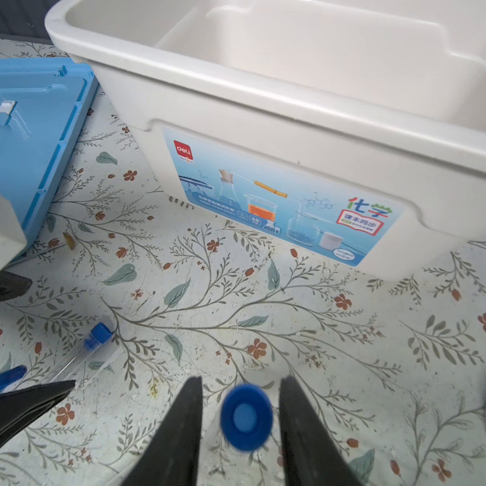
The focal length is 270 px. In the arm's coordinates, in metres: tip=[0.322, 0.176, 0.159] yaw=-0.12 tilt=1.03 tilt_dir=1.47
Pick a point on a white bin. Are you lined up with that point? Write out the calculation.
White bin: pixel (389, 112)
Going straight down, the gripper lands at: (238, 392)
Gap right in the picture ~ 0.068 m
Gap up in the picture ~ 0.101 m
Picture right, in the arm's axes = (cos(yaw), sin(yaw)) = (cos(-0.12), sin(-0.12)) = (0.993, -0.120)
Picture up, in the arm's axes = (-sin(yaw), cos(yaw)) = (0.120, 0.993)
Move = gap right * picture right + gap up * picture up = 0.068 * (0.993, -0.120) + 0.101 * (0.120, 0.993) = (0.080, 0.092) m
Target = tip + move = (0.322, 0.176) + (0.080, 0.092) = (0.402, 0.268) m
Length of the move = sqrt(0.080**2 + 0.092**2) = 0.122 m
Lined up (within 0.02 m)? 0.122 >= 0.02, so no
